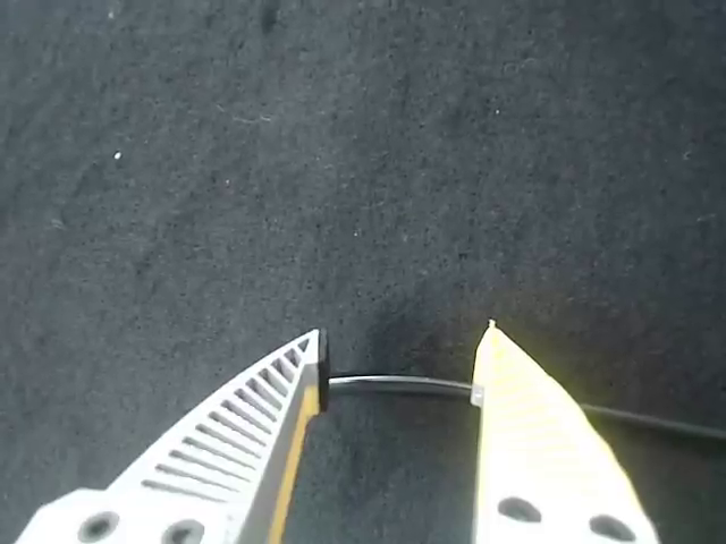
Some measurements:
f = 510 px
- Let me know the depth of the surface at (455, 96). [centimeters]
- 13.9 cm
- Let me know the depth of the surface at (24, 372). [centimeters]
- 16.6 cm
- Let me know the depth of the surface at (494, 279). [centimeters]
- 13.4 cm
- Let me know the depth of the surface at (408, 509). [centimeters]
- 13.6 cm
- Let me know the depth of the surface at (229, 519). [centimeters]
- 7.2 cm
- Let me know the depth of the surface at (583, 222). [centimeters]
- 13.0 cm
- Give the depth of the surface at (218, 427) relative to the camera. [centimeters]
- 9.2 cm
